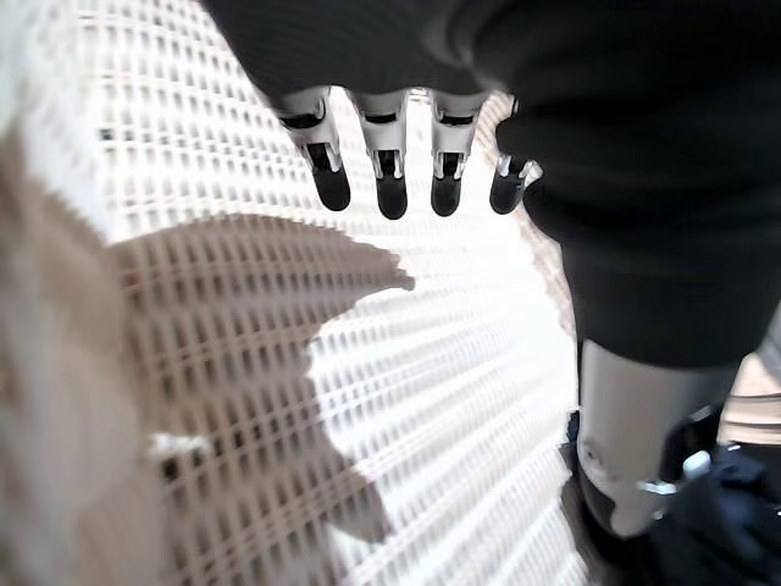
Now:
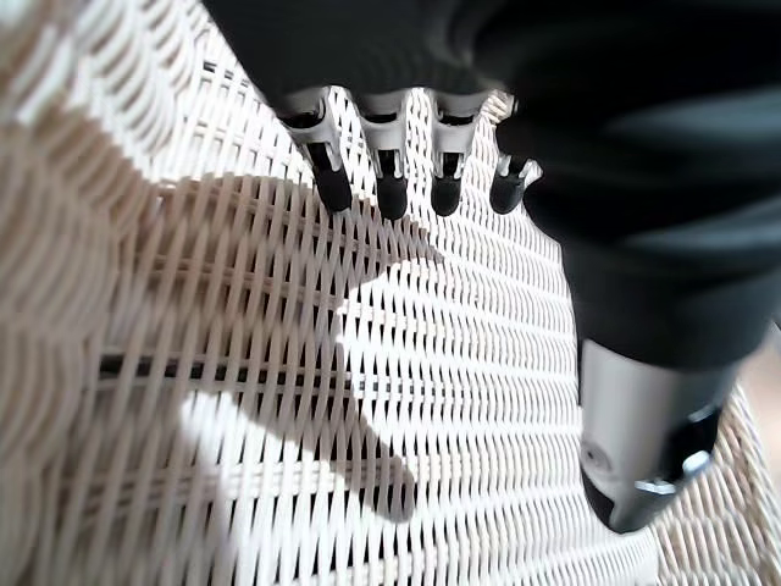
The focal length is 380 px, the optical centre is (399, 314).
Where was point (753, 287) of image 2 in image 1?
on the gripper
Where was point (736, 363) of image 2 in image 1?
on the gripper
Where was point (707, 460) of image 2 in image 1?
on the gripper
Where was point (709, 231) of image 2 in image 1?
on the gripper
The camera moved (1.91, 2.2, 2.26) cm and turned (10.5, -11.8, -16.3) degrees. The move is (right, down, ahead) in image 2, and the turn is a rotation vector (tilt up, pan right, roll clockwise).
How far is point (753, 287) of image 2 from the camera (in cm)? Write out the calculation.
Match in image 1: it moves with the camera, so can't triangulate
Estimated depth: about 5.1 cm
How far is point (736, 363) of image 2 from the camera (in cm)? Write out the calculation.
Match in image 1: it moves with the camera, so can't triangulate
Estimated depth: about 5.8 cm
